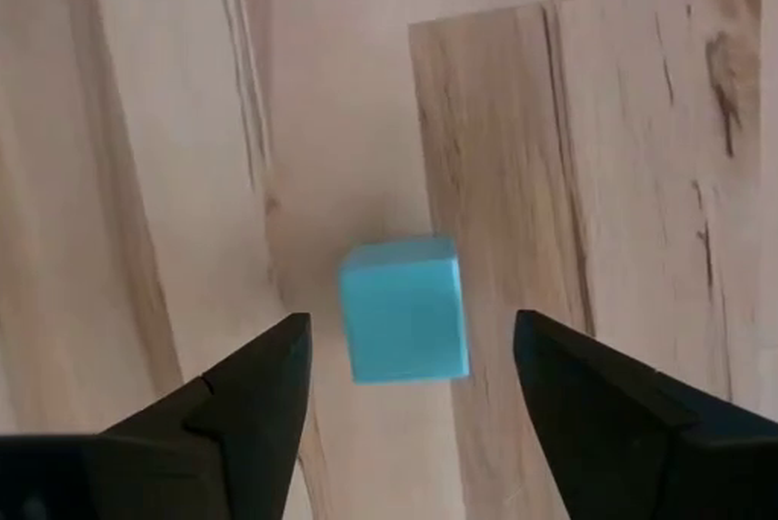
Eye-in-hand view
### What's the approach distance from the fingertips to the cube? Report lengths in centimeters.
Roughly 1.0cm.

